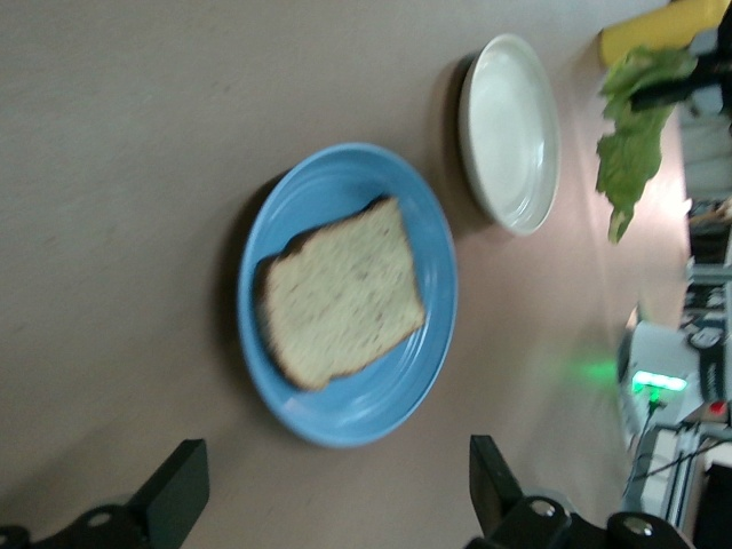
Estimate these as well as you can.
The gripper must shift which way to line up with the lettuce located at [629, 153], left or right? I'm going with right.
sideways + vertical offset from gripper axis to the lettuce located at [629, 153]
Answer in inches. Move 9.2 in right and 5.9 in up.
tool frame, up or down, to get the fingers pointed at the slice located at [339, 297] It's up.
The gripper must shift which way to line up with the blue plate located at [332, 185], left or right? I'm going with left.
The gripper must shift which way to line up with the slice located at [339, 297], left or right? I'm going with left.
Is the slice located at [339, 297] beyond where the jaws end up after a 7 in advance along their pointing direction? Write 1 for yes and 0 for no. 0
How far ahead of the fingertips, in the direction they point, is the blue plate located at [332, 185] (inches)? 6.0 in more.
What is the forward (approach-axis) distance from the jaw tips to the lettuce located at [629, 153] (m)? Approx. 0.227 m.
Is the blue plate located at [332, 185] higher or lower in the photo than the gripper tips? The blue plate located at [332, 185] is higher in the photo.
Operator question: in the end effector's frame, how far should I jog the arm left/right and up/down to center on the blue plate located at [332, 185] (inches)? Go 0.6 in left and 4.5 in up.
